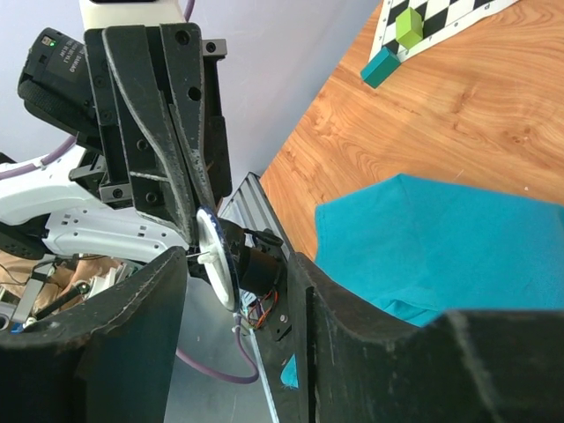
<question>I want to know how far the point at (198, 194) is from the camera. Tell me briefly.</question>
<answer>159 mm, roughly.</answer>
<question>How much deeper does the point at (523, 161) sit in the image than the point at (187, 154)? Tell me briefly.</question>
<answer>Looks like 178 mm.</answer>
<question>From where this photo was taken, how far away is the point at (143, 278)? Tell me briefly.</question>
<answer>About 104 mm from the camera.</answer>
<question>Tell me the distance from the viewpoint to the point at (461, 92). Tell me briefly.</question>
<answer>436 mm.</answer>
